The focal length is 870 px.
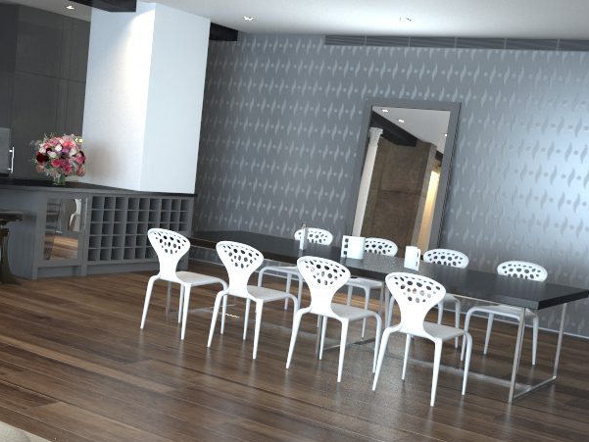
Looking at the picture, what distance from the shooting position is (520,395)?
5988 millimetres

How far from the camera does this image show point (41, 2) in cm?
1060

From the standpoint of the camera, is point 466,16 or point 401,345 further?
point 466,16

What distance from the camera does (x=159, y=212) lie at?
10145 mm

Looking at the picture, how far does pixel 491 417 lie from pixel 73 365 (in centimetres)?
270

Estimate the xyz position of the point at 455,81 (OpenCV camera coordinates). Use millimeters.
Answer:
(1767, -1525, 9603)

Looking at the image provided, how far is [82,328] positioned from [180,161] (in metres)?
3.88

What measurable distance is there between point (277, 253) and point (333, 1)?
2.84 m

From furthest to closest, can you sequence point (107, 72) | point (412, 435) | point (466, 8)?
point (107, 72), point (466, 8), point (412, 435)

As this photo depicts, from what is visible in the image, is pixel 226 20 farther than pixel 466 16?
Yes

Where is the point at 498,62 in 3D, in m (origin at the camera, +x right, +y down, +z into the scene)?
(2.18, -1.69, 9.33)

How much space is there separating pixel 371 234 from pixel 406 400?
4517mm

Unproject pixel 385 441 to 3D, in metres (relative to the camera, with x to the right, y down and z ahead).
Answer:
(0.50, 1.21, 4.70)

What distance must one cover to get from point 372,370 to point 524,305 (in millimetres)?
1267

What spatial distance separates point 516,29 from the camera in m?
8.75

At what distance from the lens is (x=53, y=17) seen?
1133 centimetres

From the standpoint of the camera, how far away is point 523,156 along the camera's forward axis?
9.16 m

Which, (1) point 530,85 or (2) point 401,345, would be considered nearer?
(2) point 401,345

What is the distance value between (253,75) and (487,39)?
314cm

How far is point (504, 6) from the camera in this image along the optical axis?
7.67 metres

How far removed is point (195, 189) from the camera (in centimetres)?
1169

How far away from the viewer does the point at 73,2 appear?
10308mm

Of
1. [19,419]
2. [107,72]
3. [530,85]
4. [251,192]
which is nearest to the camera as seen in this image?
[19,419]
